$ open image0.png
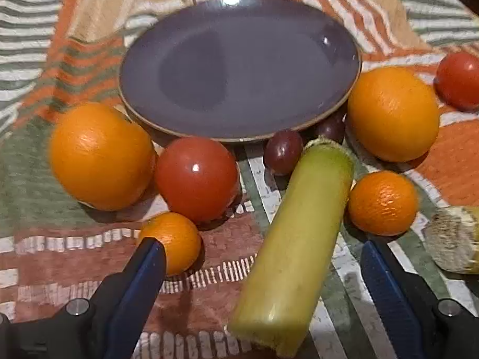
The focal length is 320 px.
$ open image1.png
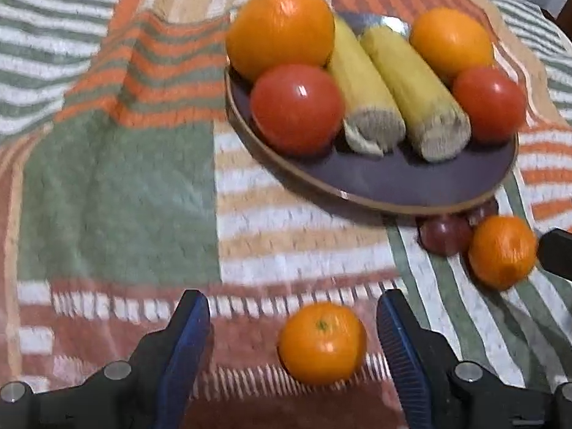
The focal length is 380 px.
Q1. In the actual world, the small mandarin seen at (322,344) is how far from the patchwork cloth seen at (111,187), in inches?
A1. Around 4.9 inches.

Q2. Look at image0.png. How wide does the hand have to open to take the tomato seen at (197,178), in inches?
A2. Around 1.8 inches.

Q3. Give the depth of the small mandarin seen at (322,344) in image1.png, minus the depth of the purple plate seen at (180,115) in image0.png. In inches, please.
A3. -3.2 inches.

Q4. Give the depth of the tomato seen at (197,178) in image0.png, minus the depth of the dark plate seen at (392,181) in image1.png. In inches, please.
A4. -1.5 inches.

